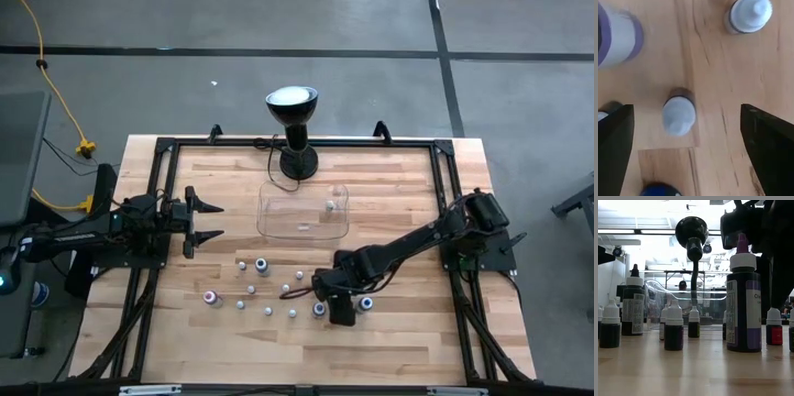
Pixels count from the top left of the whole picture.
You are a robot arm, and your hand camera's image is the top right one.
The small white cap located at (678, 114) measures two centimetres across.
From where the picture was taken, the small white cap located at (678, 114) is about twelve centimetres away.
